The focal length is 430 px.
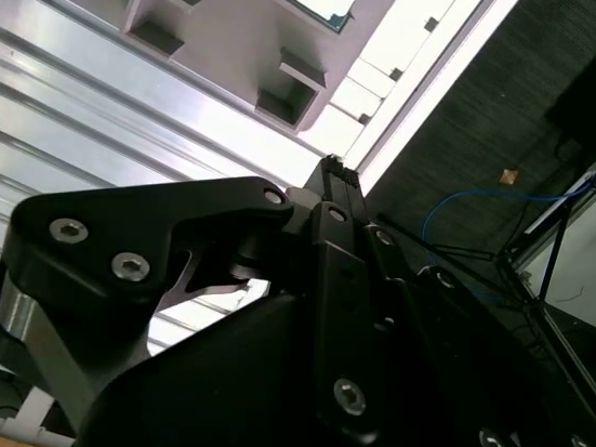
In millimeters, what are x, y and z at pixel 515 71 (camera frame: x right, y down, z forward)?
(568, -396, 1103)

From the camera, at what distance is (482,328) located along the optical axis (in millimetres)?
104

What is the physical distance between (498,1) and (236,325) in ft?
0.988

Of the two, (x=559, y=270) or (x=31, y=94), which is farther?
(x=559, y=270)

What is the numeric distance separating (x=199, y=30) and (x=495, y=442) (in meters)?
0.291

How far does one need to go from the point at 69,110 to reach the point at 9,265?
0.962ft

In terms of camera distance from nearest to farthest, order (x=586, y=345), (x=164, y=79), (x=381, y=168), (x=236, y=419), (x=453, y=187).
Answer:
(x=236, y=419)
(x=164, y=79)
(x=381, y=168)
(x=453, y=187)
(x=586, y=345)

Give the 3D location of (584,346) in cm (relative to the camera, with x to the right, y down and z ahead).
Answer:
(108.3, 46.6, 161.0)

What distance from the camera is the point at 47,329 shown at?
0.075m

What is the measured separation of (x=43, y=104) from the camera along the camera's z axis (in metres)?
0.322

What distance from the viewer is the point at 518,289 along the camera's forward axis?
1.184m

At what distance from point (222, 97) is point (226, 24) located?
0.177 ft

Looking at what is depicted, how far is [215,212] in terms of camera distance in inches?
3.95

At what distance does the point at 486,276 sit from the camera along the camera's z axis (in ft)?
4.727

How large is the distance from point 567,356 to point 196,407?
3.875 ft

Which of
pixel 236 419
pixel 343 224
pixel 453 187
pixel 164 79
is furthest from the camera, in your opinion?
pixel 453 187

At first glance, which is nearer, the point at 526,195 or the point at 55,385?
the point at 55,385

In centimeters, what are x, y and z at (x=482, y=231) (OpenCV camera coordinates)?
(59.9, 2.4, 138.3)

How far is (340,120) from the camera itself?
32.9 centimetres

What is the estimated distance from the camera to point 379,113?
325 mm

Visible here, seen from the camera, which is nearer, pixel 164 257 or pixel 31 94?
pixel 164 257

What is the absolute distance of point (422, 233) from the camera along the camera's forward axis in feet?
4.565

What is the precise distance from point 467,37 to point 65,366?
31.4cm
